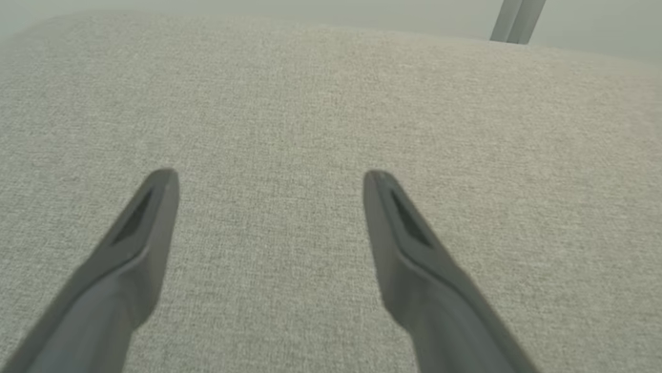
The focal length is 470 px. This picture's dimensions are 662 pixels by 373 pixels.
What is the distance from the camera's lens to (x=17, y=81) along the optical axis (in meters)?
0.295

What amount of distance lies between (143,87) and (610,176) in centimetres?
29.1

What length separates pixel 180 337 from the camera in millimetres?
177

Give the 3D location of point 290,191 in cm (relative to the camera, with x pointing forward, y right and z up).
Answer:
(24.1, -2.1, -0.2)

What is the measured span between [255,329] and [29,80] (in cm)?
24.9

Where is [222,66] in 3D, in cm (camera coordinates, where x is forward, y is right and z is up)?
(33.5, -8.0, 8.9)

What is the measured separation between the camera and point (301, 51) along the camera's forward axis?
0.372 metres

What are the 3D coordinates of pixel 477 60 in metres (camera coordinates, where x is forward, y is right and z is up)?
(0.393, 0.116, 0.102)

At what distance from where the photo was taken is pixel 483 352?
7.4 cm

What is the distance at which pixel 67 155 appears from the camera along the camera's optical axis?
0.238 metres

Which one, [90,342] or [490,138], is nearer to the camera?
[90,342]

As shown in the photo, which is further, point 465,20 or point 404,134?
point 465,20

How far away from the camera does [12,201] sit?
210mm

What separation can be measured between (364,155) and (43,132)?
189mm

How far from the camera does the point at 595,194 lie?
10.86 inches

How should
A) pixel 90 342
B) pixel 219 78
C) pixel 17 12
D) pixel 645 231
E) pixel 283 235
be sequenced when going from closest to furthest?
pixel 90 342, pixel 283 235, pixel 645 231, pixel 219 78, pixel 17 12

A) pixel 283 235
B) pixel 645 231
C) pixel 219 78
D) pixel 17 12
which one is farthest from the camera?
pixel 17 12

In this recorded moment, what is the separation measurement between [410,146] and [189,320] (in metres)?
0.164

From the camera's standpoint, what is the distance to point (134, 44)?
35.0 centimetres

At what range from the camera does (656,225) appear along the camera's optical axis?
263 mm

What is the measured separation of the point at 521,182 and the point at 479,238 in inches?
2.22

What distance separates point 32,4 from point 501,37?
77.2 cm

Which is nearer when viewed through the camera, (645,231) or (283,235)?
(283,235)
